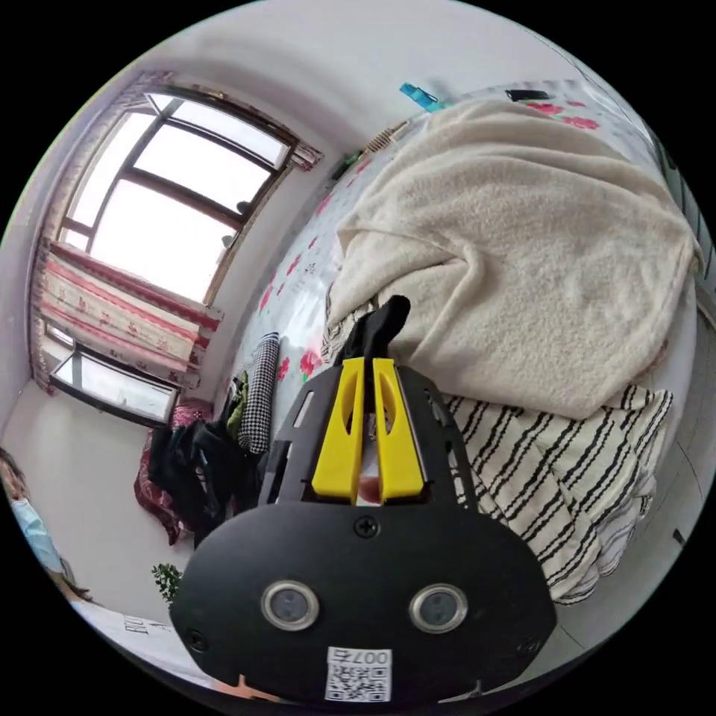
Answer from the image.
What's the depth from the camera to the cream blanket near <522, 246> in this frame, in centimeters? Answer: 20.9 cm.
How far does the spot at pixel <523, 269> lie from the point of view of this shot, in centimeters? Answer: 21.3 cm.
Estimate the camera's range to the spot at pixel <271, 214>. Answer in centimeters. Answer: 175.2 cm.
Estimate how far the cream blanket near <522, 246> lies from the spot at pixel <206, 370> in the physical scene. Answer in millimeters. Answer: 2907 mm.
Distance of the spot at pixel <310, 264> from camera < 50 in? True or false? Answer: True.
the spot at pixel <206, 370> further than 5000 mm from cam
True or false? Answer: False.
